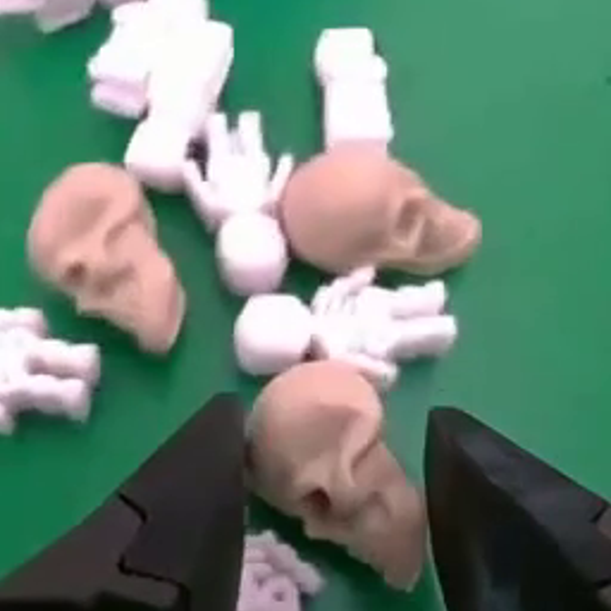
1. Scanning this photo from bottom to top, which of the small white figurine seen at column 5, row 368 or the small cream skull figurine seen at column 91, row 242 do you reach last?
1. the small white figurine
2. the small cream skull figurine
2
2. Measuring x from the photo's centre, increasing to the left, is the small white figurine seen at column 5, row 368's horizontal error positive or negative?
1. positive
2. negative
1
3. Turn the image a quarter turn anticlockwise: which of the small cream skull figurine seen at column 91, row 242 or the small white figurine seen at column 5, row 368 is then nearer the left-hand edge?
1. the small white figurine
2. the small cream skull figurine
2
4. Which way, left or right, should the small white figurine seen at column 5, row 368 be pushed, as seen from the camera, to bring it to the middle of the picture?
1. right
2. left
1
